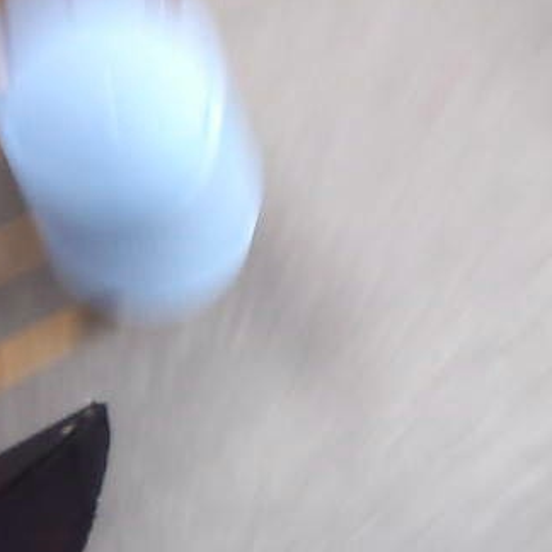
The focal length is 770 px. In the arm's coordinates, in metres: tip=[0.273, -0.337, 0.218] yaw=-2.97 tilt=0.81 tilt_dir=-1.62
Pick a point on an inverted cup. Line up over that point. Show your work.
Inverted cup: at (130, 149)
Spot straight below the gripper: (236, 541)
Gap right in the image: about -0.045 m
Gap up in the image: about 0.077 m
Image right, in the arm's axes = (cos(yaw), sin(yaw)) = (cos(-2.97), sin(-2.97)) = (-0.985, -0.171)
Image up, in the arm's axes = (-sin(yaw), cos(yaw)) = (0.171, -0.985)
Move = gap right * image right + gap up * image up = -0.045 * (-0.985, -0.171) + 0.077 * (0.171, -0.985) = (0.057, -0.068) m
New position = tip + move = (0.273, -0.337) + (0.057, -0.068) = (0.330, -0.405) m
Length of the move = sqrt(0.057^2 + (-0.068)^2) = 0.089 m
Lined up already (within 0.02 m)? 0.089 >= 0.02, so no
